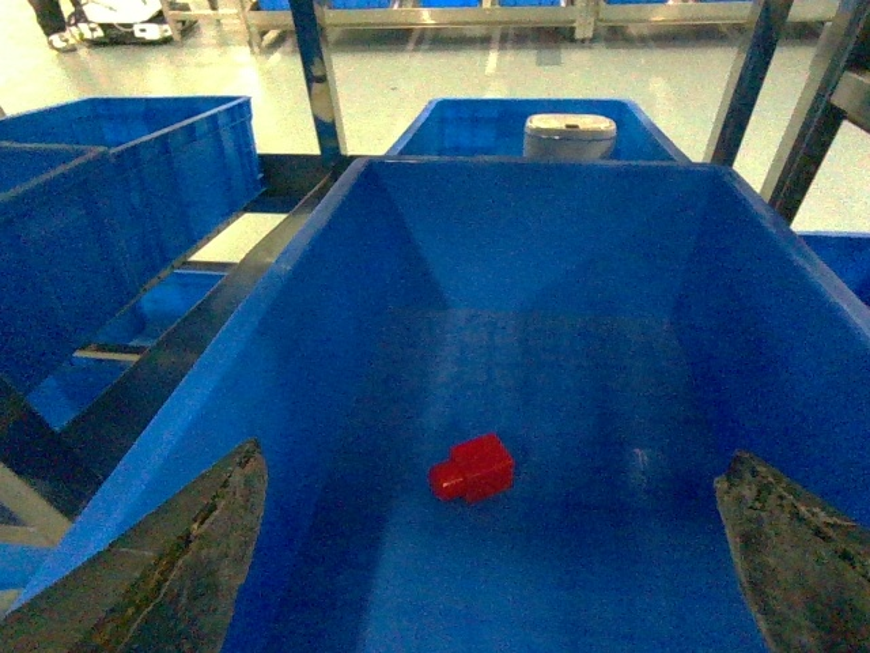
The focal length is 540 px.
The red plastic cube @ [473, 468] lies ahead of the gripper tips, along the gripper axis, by 21.6 centimeters.
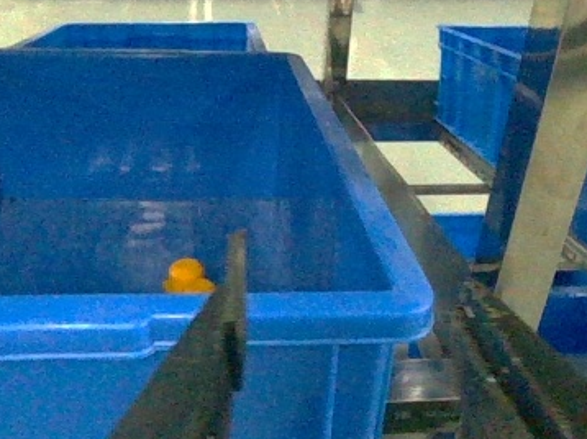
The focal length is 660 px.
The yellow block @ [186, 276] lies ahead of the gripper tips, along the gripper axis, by 30.2 centimeters.
